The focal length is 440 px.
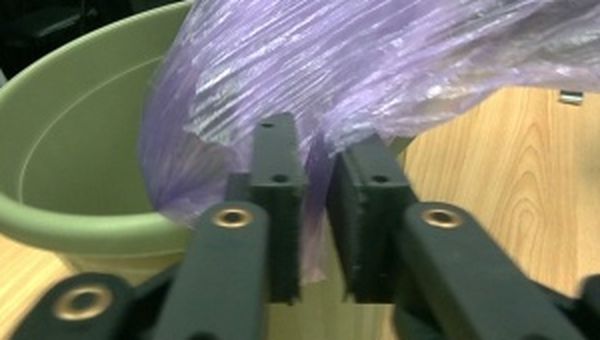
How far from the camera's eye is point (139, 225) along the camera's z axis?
122 millimetres

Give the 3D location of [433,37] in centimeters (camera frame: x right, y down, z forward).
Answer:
(3.1, -3.1, 10.3)

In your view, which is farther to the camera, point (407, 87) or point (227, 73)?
point (227, 73)

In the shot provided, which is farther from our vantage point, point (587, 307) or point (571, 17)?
point (571, 17)

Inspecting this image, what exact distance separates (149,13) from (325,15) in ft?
0.660

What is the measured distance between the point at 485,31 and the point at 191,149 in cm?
8.3

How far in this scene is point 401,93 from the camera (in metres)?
0.101

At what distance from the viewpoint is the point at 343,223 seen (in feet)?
0.295

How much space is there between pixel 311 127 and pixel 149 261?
0.059 metres

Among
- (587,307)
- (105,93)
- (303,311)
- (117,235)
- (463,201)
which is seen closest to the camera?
(587,307)

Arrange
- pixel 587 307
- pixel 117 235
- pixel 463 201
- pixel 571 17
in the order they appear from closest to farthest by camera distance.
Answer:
1. pixel 587 307
2. pixel 571 17
3. pixel 117 235
4. pixel 463 201

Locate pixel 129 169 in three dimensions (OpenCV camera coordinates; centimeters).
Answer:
(-11.4, -0.1, 28.4)

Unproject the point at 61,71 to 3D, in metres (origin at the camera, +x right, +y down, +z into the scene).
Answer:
(-0.138, -0.057, 0.239)

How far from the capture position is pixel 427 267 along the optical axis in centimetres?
6.5

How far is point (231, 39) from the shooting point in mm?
129

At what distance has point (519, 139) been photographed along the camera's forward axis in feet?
1.433

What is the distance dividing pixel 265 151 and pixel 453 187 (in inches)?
13.49

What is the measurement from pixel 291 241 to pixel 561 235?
1.095 ft

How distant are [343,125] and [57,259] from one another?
382 millimetres

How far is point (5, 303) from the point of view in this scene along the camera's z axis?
35.7cm

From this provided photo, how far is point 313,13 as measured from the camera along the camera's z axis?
0.119m

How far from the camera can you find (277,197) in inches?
3.08

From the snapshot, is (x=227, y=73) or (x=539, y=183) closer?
(x=227, y=73)
